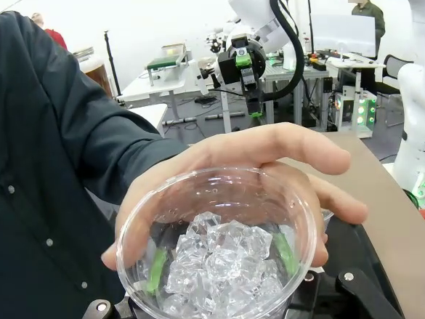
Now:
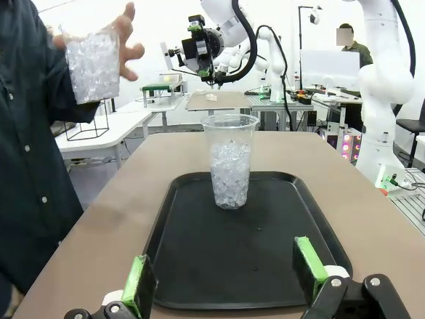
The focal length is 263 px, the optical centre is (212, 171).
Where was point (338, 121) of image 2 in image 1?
[353, 85]
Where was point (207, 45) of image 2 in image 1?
[253, 71]
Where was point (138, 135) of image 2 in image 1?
hidden
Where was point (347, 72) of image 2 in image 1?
[362, 37]
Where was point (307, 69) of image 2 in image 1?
[319, 33]
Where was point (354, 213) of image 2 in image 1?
[408, 261]
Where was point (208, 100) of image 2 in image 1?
hidden
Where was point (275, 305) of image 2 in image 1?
out of view
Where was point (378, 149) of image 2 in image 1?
[418, 157]
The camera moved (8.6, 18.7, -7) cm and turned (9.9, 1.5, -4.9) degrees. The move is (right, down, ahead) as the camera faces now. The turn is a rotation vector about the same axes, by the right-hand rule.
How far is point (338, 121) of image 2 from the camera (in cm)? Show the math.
Match in image 1: (353, 85)
Lens distortion: too large to triangulate
Depth by eye ~ 251.0 cm
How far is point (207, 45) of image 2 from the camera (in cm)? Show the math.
Match in image 1: (253, 71)
Lens distortion: too large to triangulate
Depth by eye ~ 54.7 cm
